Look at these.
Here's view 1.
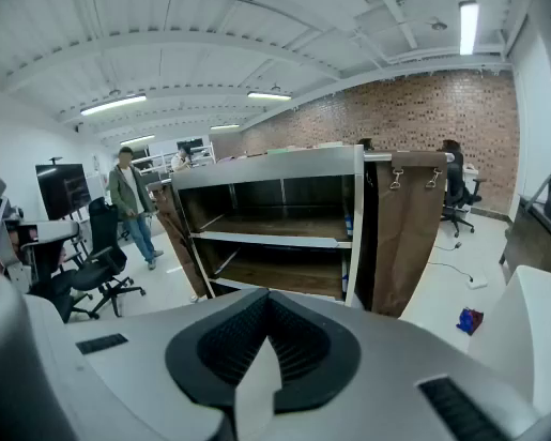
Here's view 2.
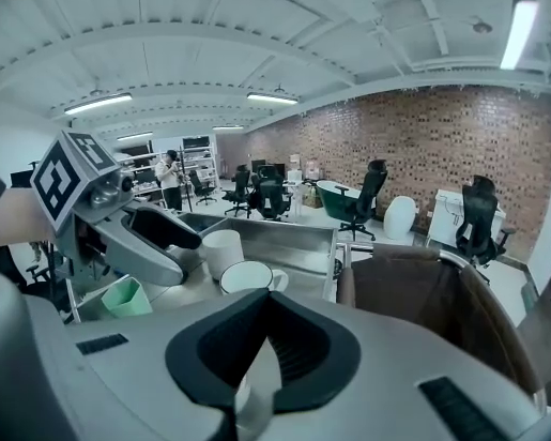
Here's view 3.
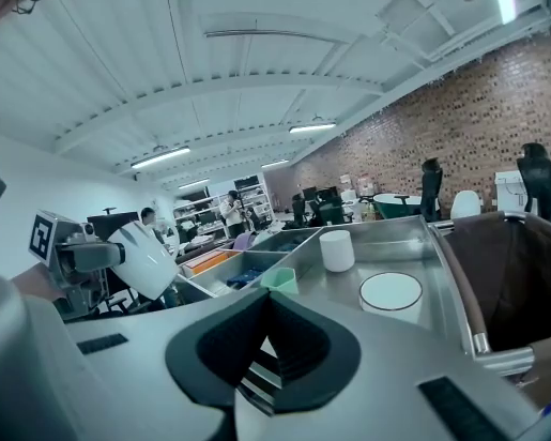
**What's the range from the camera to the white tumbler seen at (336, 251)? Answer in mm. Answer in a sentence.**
The white tumbler seen at (336, 251) lies at roughly 399 mm from the camera.

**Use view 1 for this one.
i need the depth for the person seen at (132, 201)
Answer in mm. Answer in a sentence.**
Seen from the camera, the person seen at (132, 201) lies at a depth of 1618 mm.

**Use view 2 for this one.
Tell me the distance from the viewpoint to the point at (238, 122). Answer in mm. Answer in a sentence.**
The estimated depth of the point at (238, 122) from the camera is 4761 mm.

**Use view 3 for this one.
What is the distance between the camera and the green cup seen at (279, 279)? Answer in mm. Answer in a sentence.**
Looking through the camera, the green cup seen at (279, 279) is about 315 mm away.

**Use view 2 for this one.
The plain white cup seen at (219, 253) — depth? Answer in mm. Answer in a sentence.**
The image puts the plain white cup seen at (219, 253) at a depth of 323 mm.

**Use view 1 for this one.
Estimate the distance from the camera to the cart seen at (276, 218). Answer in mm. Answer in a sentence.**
The image puts the cart seen at (276, 218) at a depth of 804 mm.

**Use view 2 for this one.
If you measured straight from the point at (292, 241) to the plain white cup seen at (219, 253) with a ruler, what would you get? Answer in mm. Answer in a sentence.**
The distance separating the point at (292, 241) and the plain white cup seen at (219, 253) is roughly 201 mm.

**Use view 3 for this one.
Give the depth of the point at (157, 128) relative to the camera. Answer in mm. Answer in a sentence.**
The estimated depth of the point at (157, 128) from the camera is 2151 mm.

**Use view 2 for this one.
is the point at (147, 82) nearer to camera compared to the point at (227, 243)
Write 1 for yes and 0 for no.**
0

